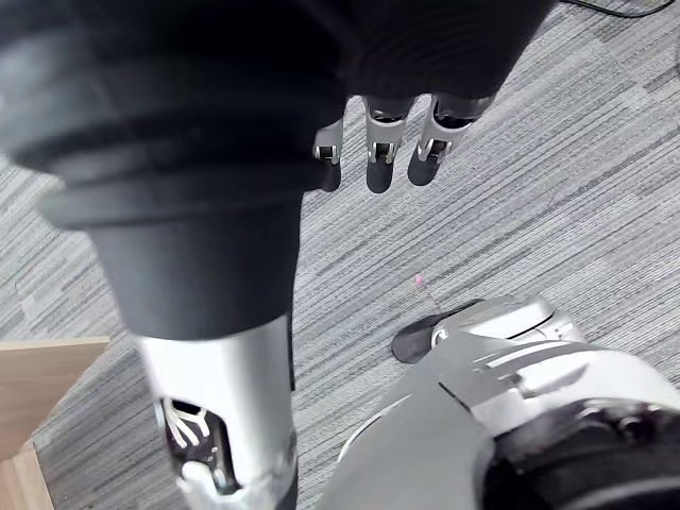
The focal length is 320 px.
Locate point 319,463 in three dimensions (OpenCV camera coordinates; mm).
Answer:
(-23, 380, 623)

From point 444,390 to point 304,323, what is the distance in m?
0.549

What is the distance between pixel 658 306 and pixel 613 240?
12.2cm

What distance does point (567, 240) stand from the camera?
0.528 m

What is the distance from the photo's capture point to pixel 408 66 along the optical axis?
67 mm

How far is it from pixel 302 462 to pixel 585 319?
1.874 feet

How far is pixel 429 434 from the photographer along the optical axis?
0.303ft

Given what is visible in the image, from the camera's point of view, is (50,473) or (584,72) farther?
(50,473)

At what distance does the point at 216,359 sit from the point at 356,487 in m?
0.056

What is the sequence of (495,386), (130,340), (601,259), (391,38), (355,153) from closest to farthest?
1. (391,38)
2. (495,386)
3. (601,259)
4. (355,153)
5. (130,340)

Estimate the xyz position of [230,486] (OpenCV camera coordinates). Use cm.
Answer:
(-2.0, 4.4, 6.5)

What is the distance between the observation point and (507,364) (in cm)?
10.7

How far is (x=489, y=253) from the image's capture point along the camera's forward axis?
558 millimetres

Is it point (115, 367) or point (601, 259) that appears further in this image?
point (115, 367)

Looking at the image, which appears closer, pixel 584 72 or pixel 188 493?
pixel 188 493

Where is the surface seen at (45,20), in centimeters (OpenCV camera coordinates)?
(-3.2, -2.8, 3.5)

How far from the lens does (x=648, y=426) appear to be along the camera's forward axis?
0.245ft

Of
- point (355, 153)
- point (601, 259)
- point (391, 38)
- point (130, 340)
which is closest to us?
point (391, 38)

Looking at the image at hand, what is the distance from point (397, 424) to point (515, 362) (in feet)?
0.146

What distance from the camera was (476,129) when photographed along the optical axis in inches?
22.53

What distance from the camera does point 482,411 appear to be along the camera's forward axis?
0.093 meters

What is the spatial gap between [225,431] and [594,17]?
808 mm

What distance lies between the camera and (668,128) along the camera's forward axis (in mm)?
492
